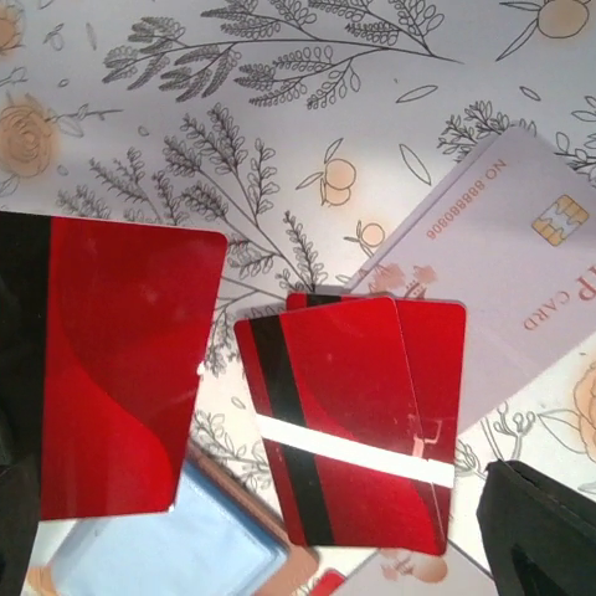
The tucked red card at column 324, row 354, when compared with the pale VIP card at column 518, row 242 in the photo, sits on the left.
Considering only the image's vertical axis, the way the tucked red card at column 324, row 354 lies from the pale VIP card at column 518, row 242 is down.
